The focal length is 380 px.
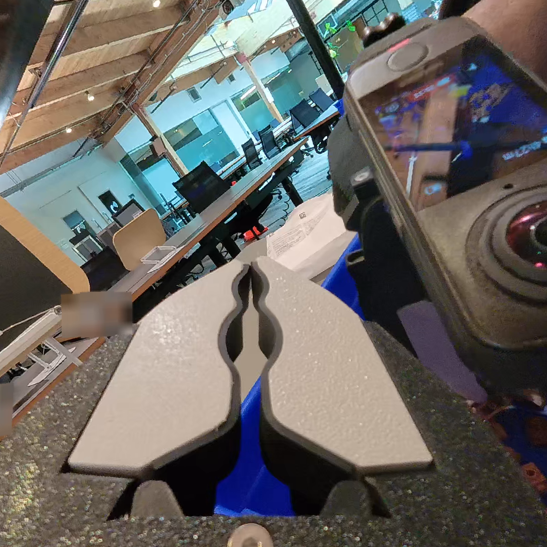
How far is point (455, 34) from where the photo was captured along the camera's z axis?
0.385 feet

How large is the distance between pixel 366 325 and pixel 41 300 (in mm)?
539

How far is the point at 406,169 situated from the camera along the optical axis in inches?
4.02

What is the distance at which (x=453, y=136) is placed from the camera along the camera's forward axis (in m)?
0.10

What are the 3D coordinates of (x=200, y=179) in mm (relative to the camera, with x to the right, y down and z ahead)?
(-679, -847, 3508)

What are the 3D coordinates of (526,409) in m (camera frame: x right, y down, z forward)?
(0.139, 0.076, 0.213)

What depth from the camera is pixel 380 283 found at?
0.547 ft

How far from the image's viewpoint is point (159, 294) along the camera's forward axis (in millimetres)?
2003

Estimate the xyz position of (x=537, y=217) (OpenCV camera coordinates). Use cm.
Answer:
(5.3, -1.1, 7.9)

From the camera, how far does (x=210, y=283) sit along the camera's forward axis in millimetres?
110

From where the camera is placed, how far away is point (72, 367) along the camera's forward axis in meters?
1.51

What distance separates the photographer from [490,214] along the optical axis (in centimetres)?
8.5

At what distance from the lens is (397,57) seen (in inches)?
4.87
